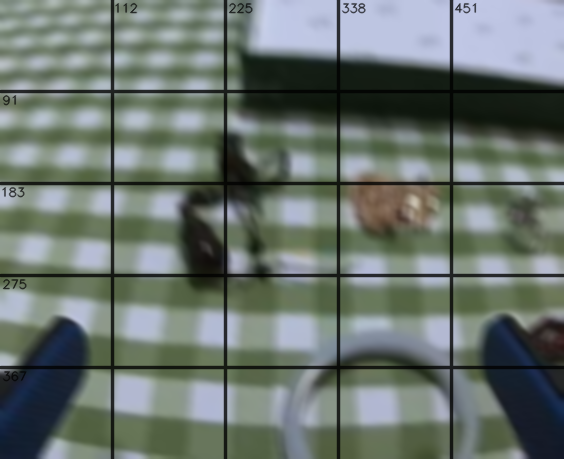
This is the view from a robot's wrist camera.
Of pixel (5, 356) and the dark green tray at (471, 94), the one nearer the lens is pixel (5, 356).
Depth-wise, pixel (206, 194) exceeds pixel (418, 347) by 37 mm.
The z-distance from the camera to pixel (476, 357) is 170 mm.
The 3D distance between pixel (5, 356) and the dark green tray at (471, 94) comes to 252 mm.
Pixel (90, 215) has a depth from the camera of 203 mm.
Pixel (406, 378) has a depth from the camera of 165 mm.
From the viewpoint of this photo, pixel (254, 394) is 160 mm away.
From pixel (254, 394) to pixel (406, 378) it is 55 mm.
